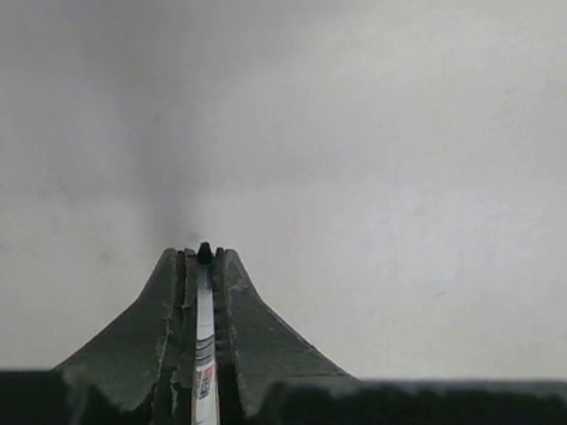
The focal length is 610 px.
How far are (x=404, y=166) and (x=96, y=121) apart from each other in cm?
9.4

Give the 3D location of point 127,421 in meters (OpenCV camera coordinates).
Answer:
(-0.012, 0.015, 0.045)

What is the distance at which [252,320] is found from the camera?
0.311ft

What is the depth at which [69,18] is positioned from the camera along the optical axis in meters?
0.157

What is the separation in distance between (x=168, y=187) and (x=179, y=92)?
3.6 centimetres

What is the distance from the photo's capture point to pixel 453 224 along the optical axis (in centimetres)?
20.1

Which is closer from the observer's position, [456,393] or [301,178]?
[456,393]

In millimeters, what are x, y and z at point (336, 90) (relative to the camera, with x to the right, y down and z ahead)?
(14, -34, 170)

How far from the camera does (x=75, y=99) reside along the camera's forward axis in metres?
0.174

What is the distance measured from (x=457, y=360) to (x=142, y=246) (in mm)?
128

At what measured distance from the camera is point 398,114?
175mm

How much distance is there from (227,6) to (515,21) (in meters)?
0.072

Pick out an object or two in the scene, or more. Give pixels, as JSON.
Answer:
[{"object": "pen", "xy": [204, 393]}]

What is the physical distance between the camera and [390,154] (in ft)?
0.603

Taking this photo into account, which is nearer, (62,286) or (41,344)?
(62,286)

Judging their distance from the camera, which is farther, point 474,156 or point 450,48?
point 474,156

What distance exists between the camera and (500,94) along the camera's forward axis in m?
0.170

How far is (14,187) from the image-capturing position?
0.646 ft
